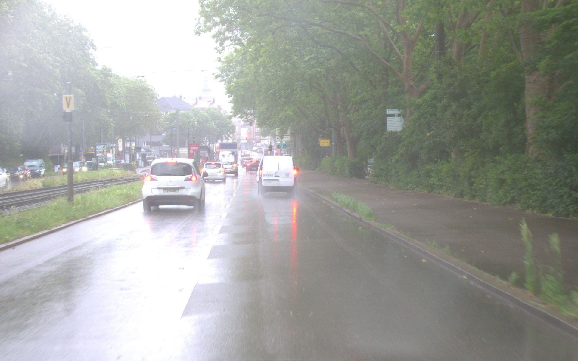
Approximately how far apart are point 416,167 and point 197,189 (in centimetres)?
1848

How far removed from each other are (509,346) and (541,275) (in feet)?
8.36

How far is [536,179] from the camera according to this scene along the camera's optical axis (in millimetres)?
26385

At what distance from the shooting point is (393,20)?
49753 millimetres

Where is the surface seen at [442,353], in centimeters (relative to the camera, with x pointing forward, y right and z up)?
(838, 126, -142)

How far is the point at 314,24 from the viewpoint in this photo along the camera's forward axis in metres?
54.3

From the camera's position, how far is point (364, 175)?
74.6 m

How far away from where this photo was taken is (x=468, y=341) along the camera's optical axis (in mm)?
8944

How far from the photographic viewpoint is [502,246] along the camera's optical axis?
1685 cm

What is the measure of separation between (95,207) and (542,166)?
1205 cm

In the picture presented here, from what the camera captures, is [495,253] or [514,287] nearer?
[514,287]

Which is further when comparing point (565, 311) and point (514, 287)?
point (514, 287)

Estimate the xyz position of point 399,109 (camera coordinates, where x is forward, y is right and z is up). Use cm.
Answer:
(5282, 574, 344)

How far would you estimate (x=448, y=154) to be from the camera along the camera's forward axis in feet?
131

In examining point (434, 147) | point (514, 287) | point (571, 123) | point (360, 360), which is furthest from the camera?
point (434, 147)

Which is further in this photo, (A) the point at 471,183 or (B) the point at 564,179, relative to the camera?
(A) the point at 471,183

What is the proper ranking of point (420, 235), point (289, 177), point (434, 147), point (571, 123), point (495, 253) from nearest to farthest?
point (495, 253), point (420, 235), point (571, 123), point (434, 147), point (289, 177)

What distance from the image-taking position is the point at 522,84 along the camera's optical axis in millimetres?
29778

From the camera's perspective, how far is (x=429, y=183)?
135 ft

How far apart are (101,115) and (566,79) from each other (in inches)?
491

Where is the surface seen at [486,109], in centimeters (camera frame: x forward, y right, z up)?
(3214, 620, 210)

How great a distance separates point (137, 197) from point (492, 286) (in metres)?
25.0

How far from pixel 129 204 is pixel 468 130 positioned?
1192 centimetres
